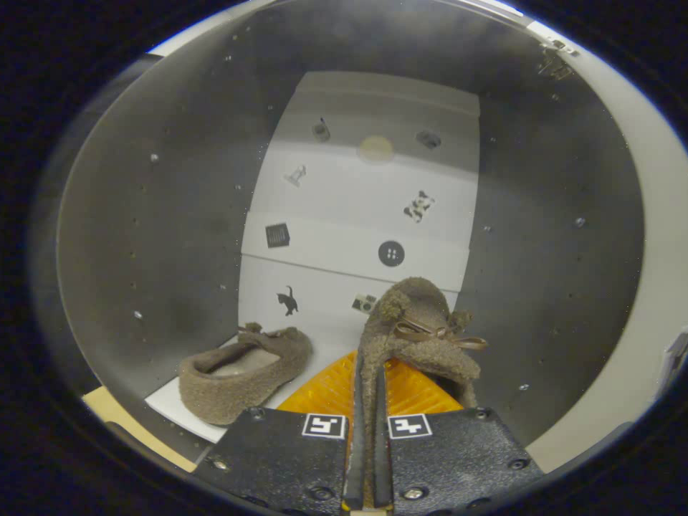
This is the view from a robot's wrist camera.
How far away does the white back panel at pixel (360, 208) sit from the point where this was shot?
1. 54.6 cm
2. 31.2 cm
2
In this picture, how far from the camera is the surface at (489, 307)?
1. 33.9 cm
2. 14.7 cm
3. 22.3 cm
3
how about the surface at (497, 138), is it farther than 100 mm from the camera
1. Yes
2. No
1
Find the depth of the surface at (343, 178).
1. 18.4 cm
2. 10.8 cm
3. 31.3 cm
3
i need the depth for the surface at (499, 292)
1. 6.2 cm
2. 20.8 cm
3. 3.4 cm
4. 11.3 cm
2
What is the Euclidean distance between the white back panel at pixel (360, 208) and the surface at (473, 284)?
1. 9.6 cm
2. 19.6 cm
2
